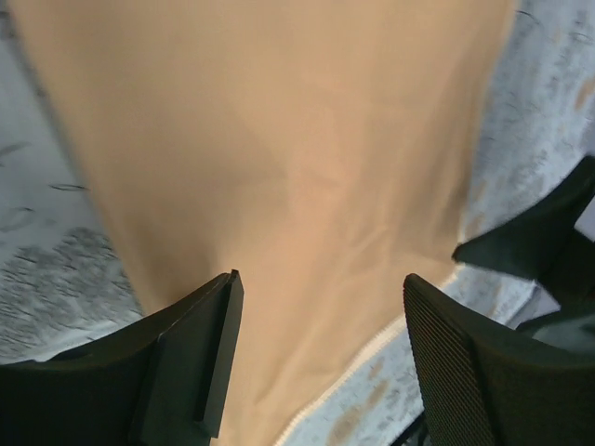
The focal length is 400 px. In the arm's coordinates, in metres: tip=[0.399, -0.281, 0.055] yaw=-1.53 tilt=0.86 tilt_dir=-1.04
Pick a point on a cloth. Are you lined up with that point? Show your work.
Cloth: pixel (29, 295)
Spot straight below the gripper: (258, 241)
Error right in the image ≈ -0.080 m
Error up in the image ≈ 0.013 m, ignoring height (the point only appears below the landing spot because of the viewpoint)
Image right, in the arm's axes = (cos(yaw), sin(yaw)) = (cos(-1.53), sin(-1.53)) = (0.041, -0.999)
Image up, in the arm's axes = (-sin(yaw), cos(yaw)) = (0.999, 0.041)
Move = error right × image right + error up × image up = -0.080 × (0.041, -0.999) + 0.013 × (0.999, 0.041) = (0.010, 0.080) m
Goal = tip + move = (0.399, -0.281) + (0.010, 0.080) = (0.409, -0.201) m
Length of the move = √(0.010² + 0.080²) = 0.081 m
Lined up (within 0.02 m)? 0.081 ≥ 0.02, so no
